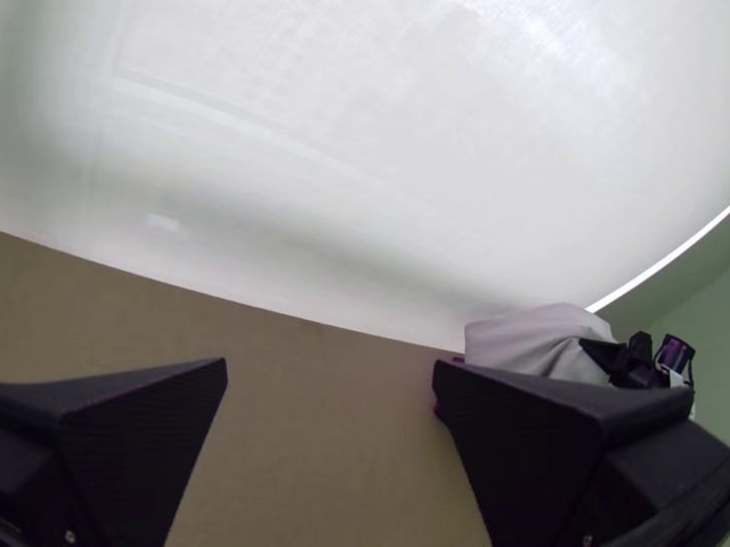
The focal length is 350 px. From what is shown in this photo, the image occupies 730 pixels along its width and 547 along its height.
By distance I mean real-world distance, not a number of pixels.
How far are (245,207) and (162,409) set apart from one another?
0.39m

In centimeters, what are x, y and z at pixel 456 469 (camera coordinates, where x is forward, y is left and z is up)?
(57.8, -18.4, -37.1)

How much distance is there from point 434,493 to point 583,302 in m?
0.72

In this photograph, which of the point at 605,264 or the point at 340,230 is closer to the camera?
the point at 340,230

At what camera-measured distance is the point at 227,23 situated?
229 mm

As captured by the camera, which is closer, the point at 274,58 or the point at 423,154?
the point at 274,58

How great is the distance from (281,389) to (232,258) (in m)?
0.20

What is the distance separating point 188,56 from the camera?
0.24 meters

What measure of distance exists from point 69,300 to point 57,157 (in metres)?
0.18

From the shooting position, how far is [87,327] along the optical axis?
1.047ft

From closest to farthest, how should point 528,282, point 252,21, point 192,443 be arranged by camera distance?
1. point 192,443
2. point 252,21
3. point 528,282

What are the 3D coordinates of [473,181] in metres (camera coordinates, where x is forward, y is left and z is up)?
(0.445, -0.148, 0.123)

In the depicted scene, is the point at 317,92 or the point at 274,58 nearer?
the point at 274,58

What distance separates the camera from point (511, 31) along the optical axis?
0.881 ft

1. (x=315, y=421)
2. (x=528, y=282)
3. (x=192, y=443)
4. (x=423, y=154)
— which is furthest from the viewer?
(x=528, y=282)

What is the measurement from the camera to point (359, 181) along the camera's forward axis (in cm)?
41.6

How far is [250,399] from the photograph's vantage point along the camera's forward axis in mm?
418

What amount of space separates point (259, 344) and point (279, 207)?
0.20m

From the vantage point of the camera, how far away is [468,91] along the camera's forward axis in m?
0.33

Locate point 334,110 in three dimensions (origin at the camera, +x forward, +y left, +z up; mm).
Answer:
(330, 29, 167)

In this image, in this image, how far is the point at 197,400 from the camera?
80mm

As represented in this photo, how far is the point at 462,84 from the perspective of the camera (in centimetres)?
32.1

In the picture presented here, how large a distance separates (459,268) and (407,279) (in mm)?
100
